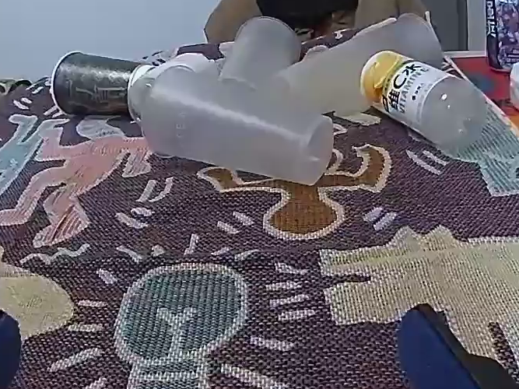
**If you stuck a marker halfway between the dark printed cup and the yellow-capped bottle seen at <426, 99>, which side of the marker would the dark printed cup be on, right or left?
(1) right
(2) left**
(2)

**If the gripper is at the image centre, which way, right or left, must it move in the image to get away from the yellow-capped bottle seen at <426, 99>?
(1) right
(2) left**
(2)

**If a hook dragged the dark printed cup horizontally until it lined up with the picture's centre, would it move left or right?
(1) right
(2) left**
(1)

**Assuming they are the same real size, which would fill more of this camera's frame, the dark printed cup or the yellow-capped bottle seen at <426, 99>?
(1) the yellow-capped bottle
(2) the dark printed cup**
(1)

